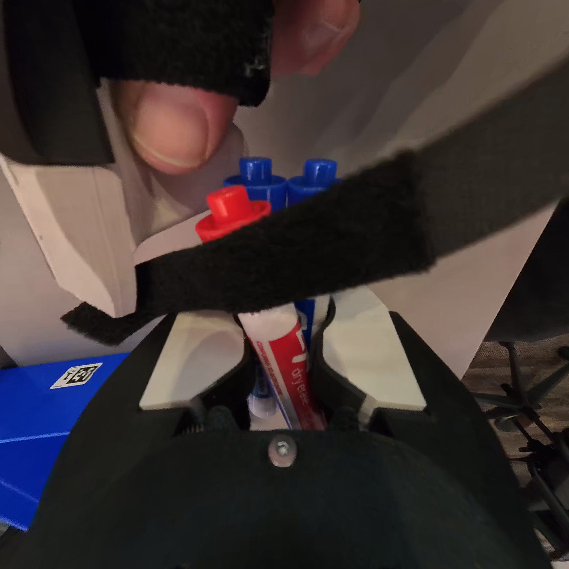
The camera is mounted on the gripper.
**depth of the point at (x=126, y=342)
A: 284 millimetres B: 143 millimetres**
A

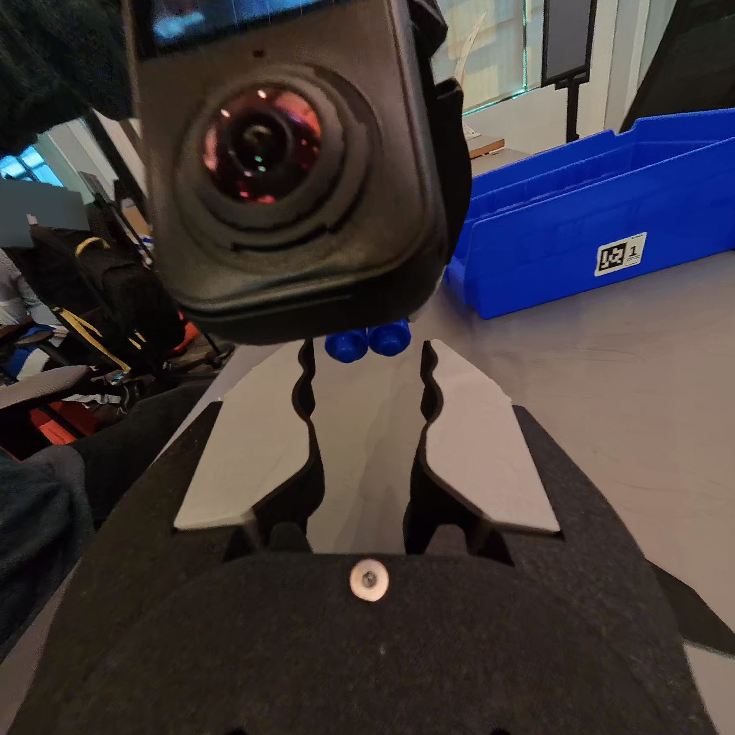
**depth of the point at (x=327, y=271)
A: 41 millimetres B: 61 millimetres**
A

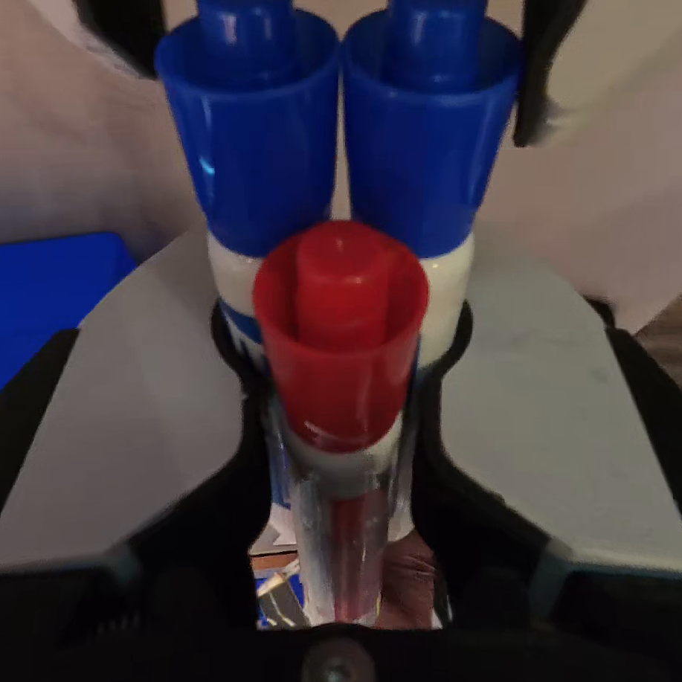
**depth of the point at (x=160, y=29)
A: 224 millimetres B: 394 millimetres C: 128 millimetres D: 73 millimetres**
D

